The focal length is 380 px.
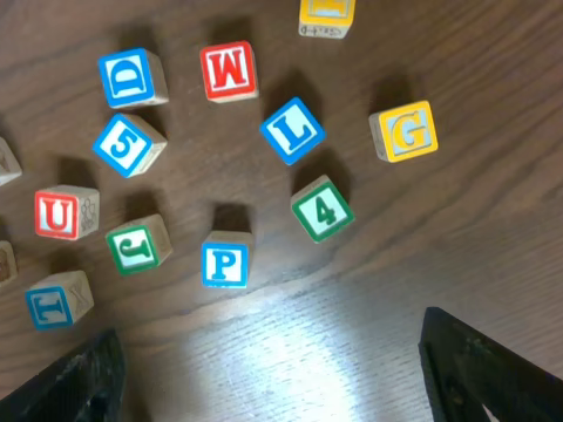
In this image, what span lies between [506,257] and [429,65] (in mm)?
142

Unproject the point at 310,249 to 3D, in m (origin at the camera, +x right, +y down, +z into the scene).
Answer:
(0.020, 0.027, 0.276)

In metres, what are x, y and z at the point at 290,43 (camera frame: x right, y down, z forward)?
(0.005, -0.109, 0.247)

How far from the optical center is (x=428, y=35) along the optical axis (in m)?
0.245

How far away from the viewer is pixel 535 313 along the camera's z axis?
0.922 feet

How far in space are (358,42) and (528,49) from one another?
106 millimetres

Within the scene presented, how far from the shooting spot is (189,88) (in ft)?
0.835

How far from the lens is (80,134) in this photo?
0.860 feet

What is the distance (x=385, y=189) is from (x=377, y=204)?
0.039 ft

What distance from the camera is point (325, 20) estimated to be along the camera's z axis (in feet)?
0.709

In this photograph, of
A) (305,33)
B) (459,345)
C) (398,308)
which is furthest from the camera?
(398,308)

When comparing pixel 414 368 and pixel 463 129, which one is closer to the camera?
pixel 463 129

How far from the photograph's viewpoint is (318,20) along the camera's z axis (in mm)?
216

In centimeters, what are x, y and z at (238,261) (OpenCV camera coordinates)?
(-2.8, 3.3, 24.7)

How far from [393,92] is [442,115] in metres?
0.036

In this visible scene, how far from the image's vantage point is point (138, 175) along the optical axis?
0.267 m

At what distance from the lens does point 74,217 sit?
0.799 feet

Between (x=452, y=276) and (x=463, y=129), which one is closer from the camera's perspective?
(x=463, y=129)

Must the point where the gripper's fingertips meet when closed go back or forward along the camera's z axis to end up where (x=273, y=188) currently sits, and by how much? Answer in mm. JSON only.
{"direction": "forward", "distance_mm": 172}

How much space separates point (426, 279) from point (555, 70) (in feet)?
0.515

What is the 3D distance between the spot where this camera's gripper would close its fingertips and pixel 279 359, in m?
0.215

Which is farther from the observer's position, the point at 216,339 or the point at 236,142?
the point at 216,339

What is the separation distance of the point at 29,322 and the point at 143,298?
0.328ft

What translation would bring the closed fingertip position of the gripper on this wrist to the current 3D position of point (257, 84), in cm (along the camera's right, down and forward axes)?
(-1.0, -11.3, 14.0)

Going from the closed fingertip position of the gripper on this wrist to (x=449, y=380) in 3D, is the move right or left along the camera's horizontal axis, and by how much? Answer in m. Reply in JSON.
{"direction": "right", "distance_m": 0.042}

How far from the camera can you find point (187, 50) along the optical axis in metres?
0.250

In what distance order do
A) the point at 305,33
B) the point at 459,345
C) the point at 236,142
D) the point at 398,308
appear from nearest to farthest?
the point at 459,345
the point at 305,33
the point at 236,142
the point at 398,308
